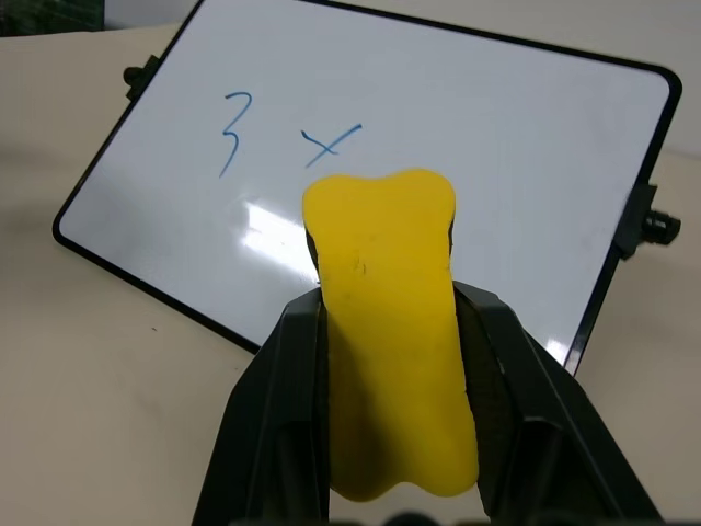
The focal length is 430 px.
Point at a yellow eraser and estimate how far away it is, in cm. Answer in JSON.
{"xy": [383, 241], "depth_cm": 9.2}
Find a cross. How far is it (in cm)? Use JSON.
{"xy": [331, 141], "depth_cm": 23.0}
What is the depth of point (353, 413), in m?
0.082
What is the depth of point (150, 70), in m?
0.275
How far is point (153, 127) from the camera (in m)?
0.260
